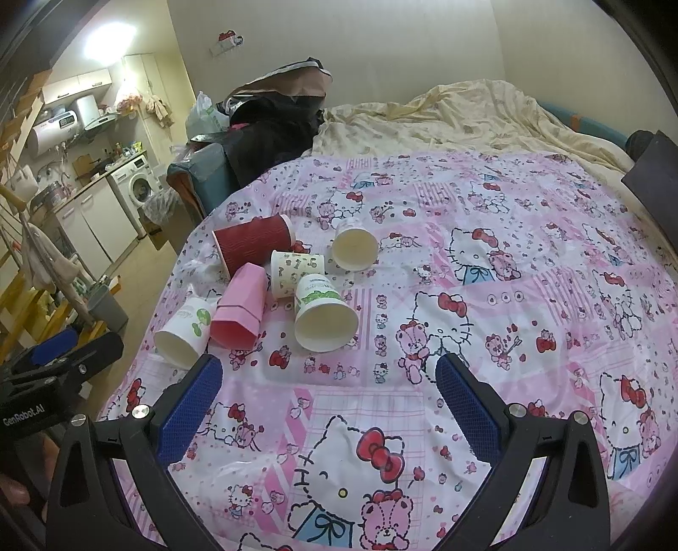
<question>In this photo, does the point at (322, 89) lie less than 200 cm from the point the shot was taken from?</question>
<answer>Yes</answer>
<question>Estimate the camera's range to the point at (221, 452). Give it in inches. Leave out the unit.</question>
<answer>8.5</answer>
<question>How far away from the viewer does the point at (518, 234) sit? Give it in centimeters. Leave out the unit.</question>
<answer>36.7</answer>
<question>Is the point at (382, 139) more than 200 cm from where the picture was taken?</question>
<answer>No</answer>
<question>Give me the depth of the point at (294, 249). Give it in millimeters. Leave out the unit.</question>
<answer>456</answer>
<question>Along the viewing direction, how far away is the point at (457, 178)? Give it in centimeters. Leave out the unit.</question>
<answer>54.2</answer>
